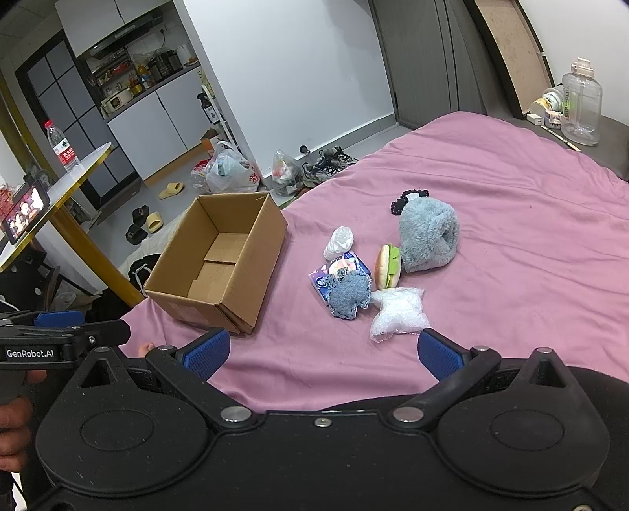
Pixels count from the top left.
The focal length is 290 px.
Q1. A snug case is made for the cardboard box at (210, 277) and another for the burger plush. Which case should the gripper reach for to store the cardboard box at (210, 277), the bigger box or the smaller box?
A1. The bigger box

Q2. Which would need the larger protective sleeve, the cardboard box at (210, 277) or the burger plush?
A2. The cardboard box

